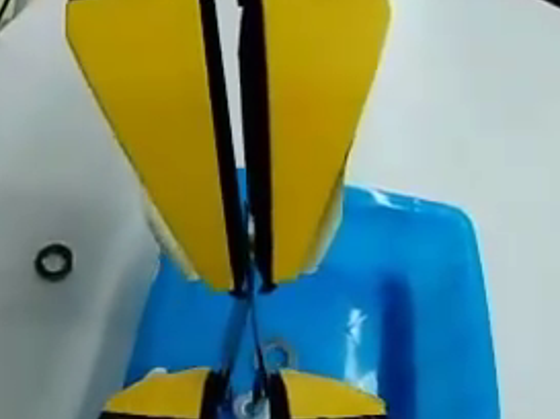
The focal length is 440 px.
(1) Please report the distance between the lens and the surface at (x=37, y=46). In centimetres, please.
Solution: approximately 28.4 cm
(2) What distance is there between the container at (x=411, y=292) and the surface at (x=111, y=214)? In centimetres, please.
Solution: approximately 15.2 cm
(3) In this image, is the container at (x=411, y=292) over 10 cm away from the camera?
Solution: yes
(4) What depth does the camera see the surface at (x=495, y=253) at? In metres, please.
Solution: approximately 0.235 m
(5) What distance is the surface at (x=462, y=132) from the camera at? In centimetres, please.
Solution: approximately 30.2 cm
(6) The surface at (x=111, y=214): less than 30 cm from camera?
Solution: yes
